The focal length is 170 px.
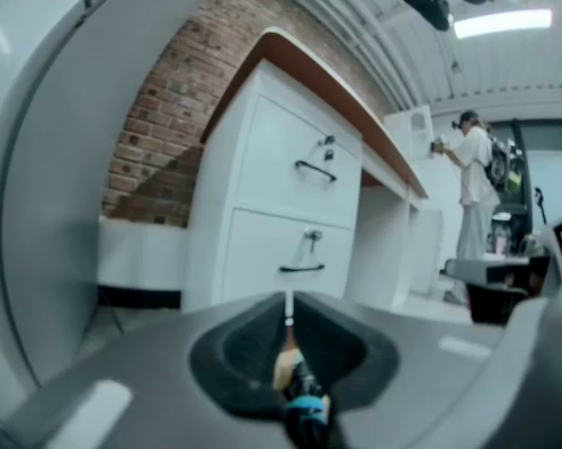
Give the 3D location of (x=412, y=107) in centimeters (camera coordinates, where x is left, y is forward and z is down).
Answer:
(-201.5, 181.4, -174.9)

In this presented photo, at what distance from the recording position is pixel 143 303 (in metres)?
0.524

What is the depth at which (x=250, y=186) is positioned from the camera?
0.784ft

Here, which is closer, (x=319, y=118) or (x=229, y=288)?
(x=229, y=288)

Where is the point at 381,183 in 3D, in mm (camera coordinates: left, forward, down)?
(-509, 765, -199)

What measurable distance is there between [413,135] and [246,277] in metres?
2.065

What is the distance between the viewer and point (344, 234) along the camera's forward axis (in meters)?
0.386

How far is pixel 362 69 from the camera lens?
1.414 meters

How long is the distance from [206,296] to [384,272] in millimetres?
818

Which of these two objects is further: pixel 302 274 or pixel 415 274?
pixel 415 274

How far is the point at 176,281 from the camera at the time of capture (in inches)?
23.60

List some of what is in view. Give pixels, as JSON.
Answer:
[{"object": "umbrella", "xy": [306, 415]}]

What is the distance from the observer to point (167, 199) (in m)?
0.610

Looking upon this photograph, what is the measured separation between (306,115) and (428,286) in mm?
1671

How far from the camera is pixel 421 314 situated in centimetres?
81.9

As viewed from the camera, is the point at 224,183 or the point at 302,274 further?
the point at 302,274

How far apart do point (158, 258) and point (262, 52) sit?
71.4 cm

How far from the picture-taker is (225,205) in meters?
0.220
